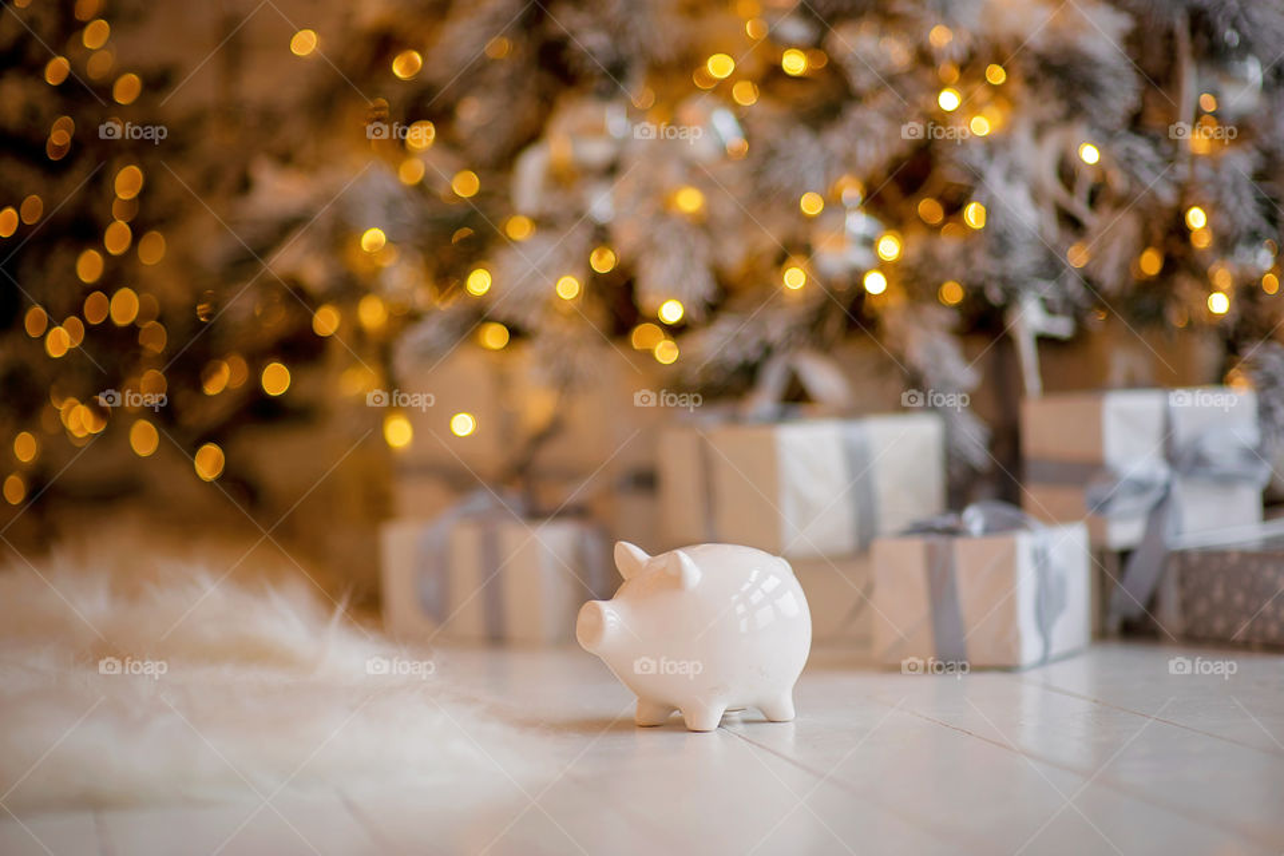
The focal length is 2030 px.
Measured from the camera, the white gift box at 800,480 is 141 cm away.
Of the white ceramic piggy bank at 701,633 and the silver ribbon on gift box at 1157,496, the more remote from the camera is the silver ribbon on gift box.
Straight-line distance, the point at 359,47 to the point at 1141,609: 78 cm.
